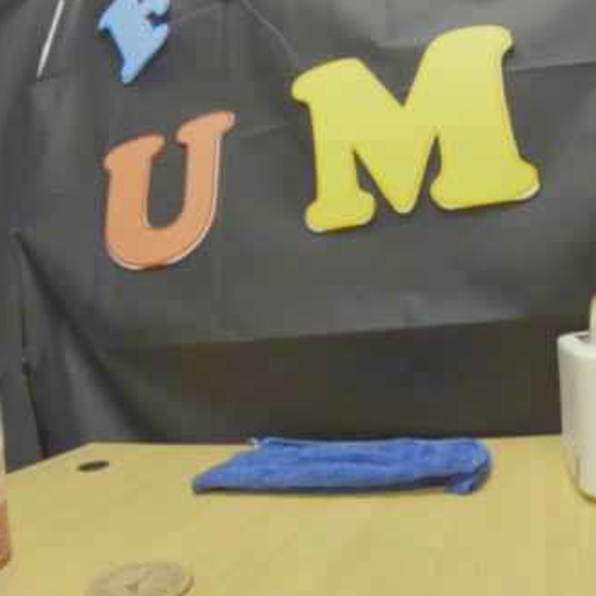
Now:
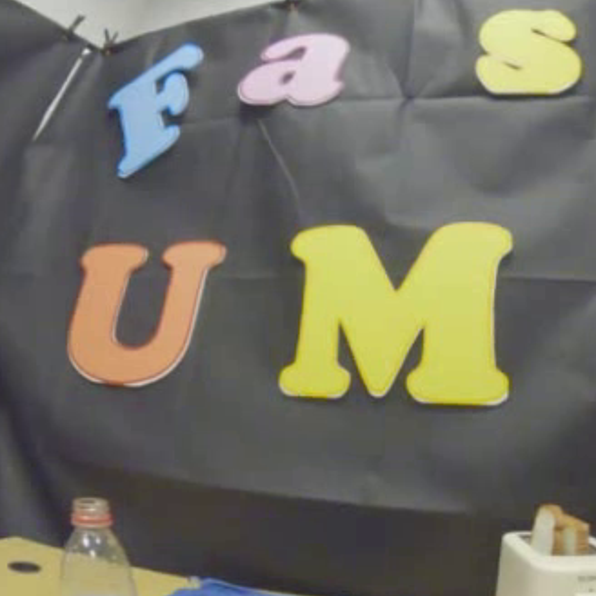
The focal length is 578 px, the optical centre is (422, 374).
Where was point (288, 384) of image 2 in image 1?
[315, 220]
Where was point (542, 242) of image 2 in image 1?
[543, 33]
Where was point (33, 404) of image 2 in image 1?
[84, 307]
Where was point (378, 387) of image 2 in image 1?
[404, 203]
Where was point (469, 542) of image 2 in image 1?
[528, 355]
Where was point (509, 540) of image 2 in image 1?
[565, 342]
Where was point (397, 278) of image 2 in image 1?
[401, 94]
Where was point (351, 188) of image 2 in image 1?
[339, 26]
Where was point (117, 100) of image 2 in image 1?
[104, 21]
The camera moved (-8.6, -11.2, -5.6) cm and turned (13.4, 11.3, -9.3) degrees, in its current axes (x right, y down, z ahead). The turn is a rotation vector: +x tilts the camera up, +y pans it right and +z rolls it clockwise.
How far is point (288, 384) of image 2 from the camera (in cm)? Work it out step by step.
Same point in image 1: (315, 220)
Lens distortion: too large to triangulate
Depth by eye ≈ 86.7 cm
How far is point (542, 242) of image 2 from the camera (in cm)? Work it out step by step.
Same point in image 1: (543, 33)
Lens distortion: too large to triangulate
Depth by eye ≈ 83.6 cm
